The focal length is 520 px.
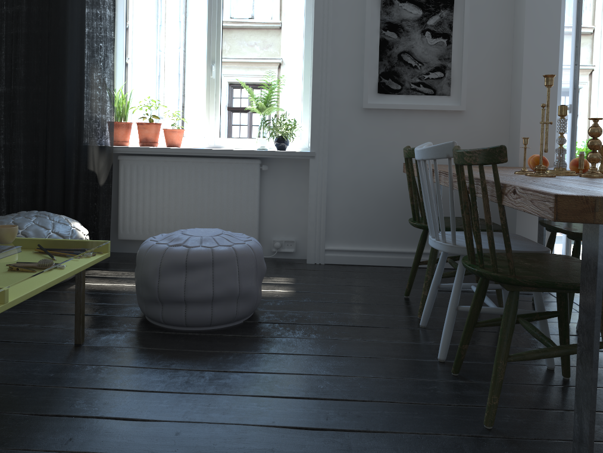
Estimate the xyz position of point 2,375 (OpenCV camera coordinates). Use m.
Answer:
(-1.02, 0.50, 1.86)

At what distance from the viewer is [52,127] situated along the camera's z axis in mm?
3468

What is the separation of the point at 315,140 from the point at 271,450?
2374 mm

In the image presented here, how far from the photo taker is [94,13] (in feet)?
11.0

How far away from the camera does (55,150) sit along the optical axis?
138 inches

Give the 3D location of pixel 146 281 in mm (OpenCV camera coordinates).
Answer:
(-668, 232, 2306)

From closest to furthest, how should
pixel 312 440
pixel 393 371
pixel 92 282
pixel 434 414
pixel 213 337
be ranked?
pixel 312 440
pixel 434 414
pixel 393 371
pixel 213 337
pixel 92 282

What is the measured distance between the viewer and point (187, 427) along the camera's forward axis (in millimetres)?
1568

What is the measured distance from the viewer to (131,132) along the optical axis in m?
4.09

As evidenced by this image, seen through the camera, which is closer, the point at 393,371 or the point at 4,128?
the point at 393,371

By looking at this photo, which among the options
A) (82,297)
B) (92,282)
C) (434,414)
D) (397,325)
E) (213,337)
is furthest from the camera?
(92,282)

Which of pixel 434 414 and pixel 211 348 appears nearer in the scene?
pixel 434 414

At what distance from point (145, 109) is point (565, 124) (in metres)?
2.79

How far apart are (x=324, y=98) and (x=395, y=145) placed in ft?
1.90

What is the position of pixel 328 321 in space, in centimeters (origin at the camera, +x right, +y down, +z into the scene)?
(12, 43, 249)

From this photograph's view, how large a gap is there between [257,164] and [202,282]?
151cm

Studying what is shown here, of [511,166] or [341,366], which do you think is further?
[511,166]

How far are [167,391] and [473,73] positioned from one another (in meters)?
2.78

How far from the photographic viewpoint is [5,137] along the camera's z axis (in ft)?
11.5

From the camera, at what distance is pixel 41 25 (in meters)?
3.37

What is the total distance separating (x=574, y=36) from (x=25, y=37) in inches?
143

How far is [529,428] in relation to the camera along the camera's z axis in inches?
63.7

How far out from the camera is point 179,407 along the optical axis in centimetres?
168
